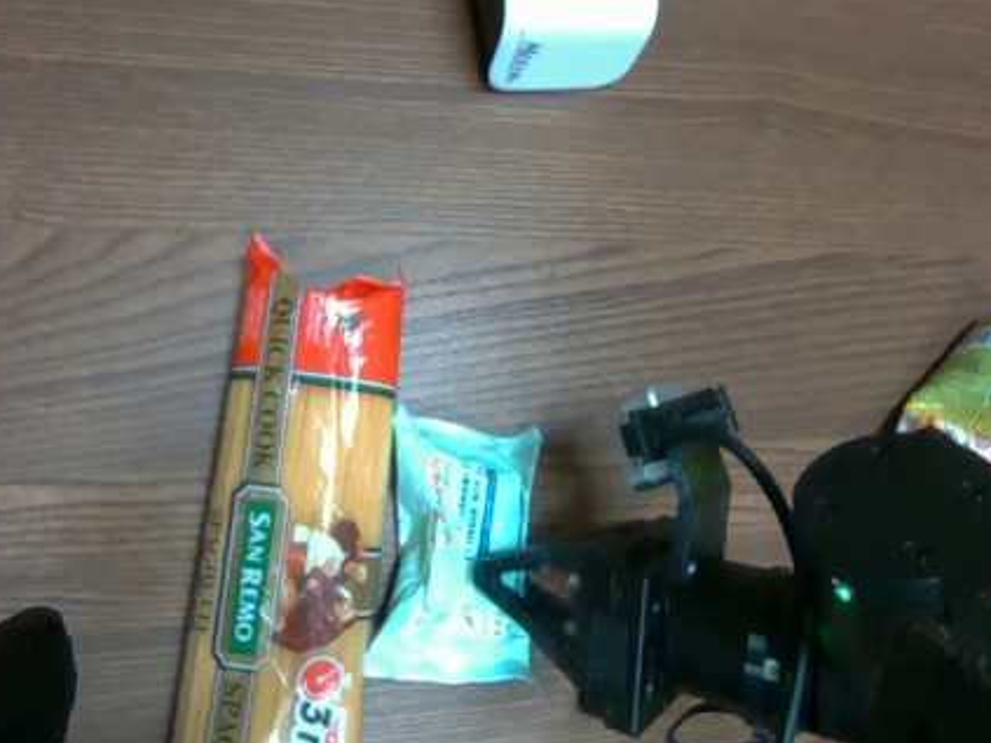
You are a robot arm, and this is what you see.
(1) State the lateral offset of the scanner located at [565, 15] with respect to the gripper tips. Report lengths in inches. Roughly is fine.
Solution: right by 2 inches
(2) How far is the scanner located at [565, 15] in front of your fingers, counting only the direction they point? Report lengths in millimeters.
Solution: approx. 367 millimeters
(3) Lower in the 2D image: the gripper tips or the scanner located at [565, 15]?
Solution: the gripper tips
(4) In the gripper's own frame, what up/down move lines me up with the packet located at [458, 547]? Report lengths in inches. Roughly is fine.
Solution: down by 6 inches
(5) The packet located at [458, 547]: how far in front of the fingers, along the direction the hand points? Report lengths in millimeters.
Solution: approx. 222 millimeters
